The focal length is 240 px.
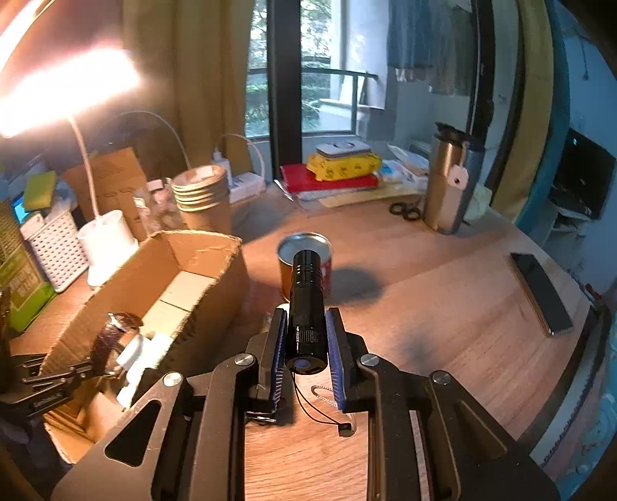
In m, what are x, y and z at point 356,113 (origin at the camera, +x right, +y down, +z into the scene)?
(0.510, -1.364, 2.007)

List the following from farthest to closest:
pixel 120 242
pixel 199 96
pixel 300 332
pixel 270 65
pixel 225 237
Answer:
1. pixel 270 65
2. pixel 199 96
3. pixel 120 242
4. pixel 225 237
5. pixel 300 332

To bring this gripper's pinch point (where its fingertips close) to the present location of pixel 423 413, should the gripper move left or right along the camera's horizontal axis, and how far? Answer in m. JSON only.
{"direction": "right", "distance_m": 0.038}

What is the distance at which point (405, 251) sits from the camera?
1.053ft

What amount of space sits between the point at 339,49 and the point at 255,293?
107.21 inches

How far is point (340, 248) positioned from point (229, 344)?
19.6cm

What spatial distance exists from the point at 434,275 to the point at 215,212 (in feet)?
0.970

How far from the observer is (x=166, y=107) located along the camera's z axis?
0.325 metres

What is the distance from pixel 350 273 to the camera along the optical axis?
11.51 inches

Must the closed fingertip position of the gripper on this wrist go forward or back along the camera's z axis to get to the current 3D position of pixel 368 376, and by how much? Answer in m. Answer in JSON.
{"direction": "back", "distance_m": 0.058}

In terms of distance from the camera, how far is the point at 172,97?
323mm

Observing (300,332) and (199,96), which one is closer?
(300,332)

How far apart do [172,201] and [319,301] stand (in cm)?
27.9

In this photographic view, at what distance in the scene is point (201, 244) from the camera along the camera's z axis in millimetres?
255

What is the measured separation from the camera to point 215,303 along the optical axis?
0.623 ft

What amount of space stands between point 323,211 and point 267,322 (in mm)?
235

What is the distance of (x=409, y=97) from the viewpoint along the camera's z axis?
177.7 centimetres

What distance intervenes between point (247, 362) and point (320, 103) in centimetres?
275.0

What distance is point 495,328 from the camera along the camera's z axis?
8.02 inches

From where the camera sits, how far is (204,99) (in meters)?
0.352

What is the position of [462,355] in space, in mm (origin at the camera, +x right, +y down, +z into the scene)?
(163, 107, 189)

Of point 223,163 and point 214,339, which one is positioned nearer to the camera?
point 214,339

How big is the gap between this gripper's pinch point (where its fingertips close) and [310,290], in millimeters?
18

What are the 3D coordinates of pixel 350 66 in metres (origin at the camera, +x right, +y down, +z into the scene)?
(0.475, -1.944, 1.889)

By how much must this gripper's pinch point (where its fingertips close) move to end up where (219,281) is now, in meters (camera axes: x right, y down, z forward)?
(-0.074, -0.012, 0.063)

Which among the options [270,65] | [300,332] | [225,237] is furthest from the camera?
[270,65]

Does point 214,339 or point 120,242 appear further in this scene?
point 120,242
